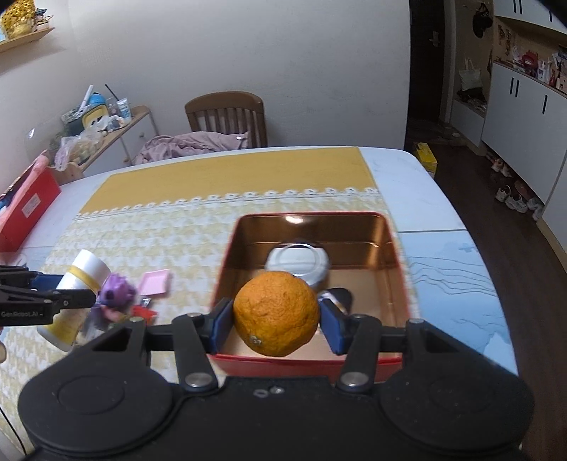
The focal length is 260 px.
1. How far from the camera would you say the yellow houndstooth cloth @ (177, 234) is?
The yellow houndstooth cloth @ (177, 234) sits about 41.6 cm away.
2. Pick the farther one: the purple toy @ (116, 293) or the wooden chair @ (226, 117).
I'd go with the wooden chair.
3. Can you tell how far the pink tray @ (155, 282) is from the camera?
Approximately 34.2 cm.
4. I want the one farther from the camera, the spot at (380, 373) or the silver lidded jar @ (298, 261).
The silver lidded jar @ (298, 261) is the farther one.
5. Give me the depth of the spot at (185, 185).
It's about 51.9 cm away.
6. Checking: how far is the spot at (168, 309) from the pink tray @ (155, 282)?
That's roughly 5.2 cm.
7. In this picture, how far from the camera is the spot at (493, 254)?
About 114.5 cm.
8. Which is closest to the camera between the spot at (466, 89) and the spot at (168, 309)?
Pretty sure it's the spot at (168, 309).
